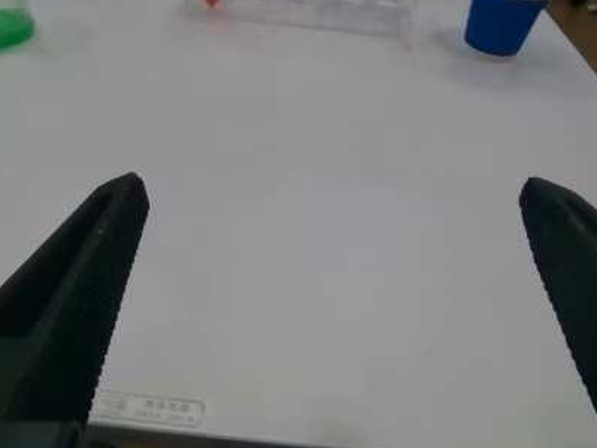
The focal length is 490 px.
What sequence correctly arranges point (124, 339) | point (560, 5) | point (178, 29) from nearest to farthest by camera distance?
1. point (124, 339)
2. point (178, 29)
3. point (560, 5)

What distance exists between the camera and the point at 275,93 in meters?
0.414

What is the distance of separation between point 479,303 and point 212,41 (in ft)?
1.161

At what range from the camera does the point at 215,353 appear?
9.43 inches

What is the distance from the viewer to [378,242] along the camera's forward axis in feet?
0.992

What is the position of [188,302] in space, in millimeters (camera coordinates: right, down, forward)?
(-58, 41, 258)

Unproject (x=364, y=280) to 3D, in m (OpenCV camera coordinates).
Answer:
(0.038, 0.032, 0.280)

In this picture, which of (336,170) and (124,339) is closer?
(124,339)

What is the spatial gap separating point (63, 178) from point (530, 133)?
1.198 ft

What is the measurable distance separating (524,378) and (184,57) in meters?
0.376

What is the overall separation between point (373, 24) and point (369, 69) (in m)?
0.087

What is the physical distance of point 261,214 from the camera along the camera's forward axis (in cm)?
31.0

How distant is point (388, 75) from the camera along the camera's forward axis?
455 mm

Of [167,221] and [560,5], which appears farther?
[560,5]

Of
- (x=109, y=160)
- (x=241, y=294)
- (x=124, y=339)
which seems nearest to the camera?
(x=124, y=339)

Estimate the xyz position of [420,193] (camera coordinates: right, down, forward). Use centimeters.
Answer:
(8.5, -2.1, 33.9)

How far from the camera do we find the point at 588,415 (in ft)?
0.768

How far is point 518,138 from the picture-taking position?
1.311 feet

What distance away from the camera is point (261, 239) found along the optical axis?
29.4 centimetres

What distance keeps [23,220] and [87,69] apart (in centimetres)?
18.5

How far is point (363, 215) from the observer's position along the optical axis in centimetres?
31.7

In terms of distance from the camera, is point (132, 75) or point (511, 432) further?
point (132, 75)

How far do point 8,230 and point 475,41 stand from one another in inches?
17.94
